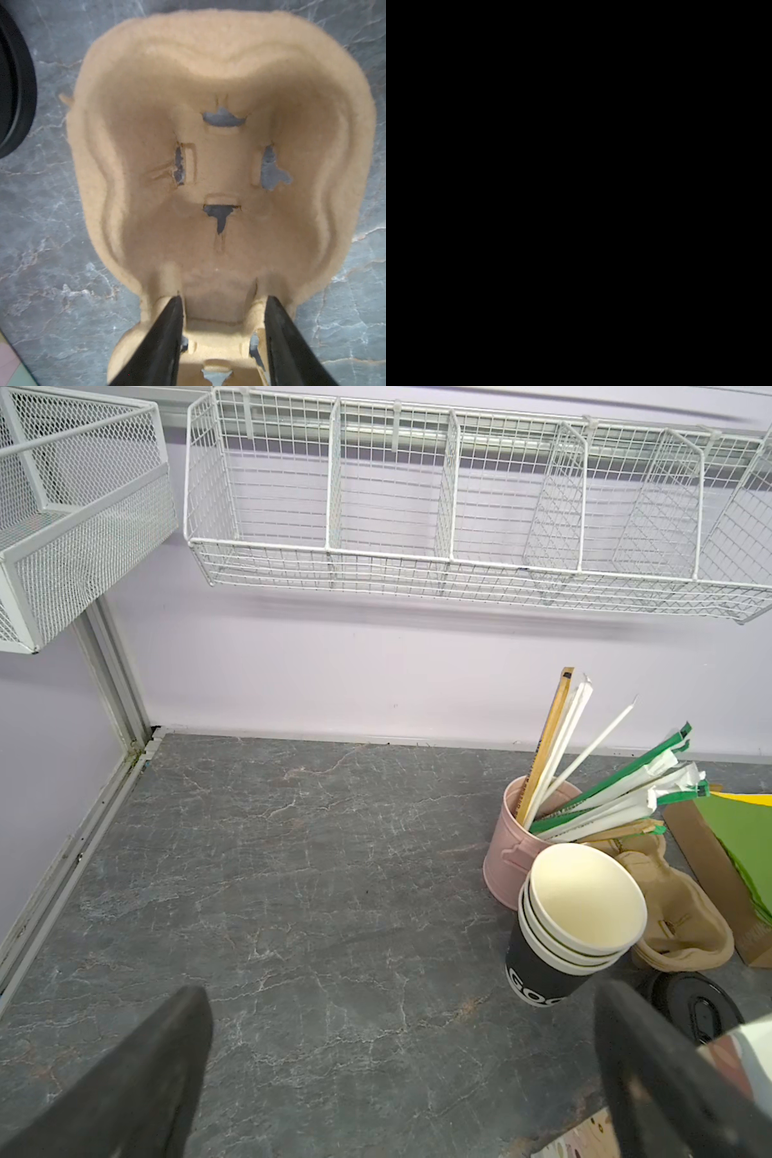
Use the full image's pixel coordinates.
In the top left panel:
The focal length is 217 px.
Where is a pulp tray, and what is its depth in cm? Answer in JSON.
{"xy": [221, 66], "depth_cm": 7.0}
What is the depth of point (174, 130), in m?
0.113
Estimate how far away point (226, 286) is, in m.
0.090
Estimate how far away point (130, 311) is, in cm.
14.8
